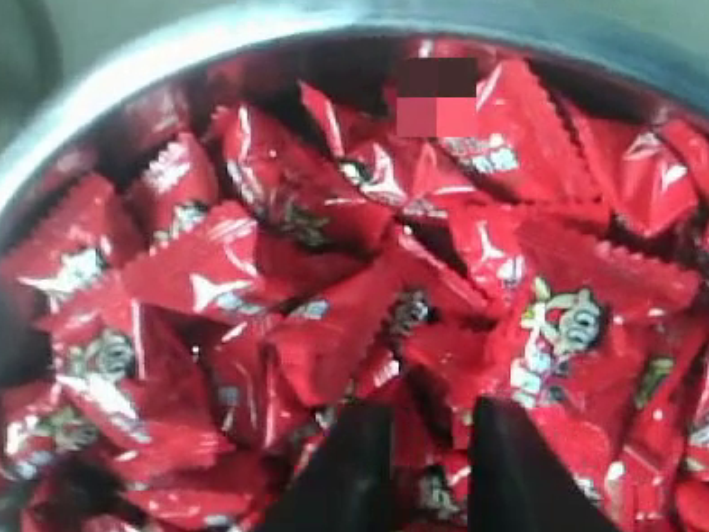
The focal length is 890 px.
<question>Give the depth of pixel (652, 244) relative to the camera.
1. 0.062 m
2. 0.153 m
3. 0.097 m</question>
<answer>2</answer>
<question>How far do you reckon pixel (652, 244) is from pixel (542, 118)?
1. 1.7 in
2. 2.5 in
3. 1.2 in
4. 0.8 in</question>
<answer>3</answer>
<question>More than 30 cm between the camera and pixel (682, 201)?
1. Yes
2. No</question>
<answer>2</answer>
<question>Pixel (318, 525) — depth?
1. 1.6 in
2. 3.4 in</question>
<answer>2</answer>
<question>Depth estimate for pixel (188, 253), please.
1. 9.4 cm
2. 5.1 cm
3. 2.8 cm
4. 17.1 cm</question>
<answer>4</answer>
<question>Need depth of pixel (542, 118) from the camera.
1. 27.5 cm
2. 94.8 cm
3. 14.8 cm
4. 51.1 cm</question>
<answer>3</answer>
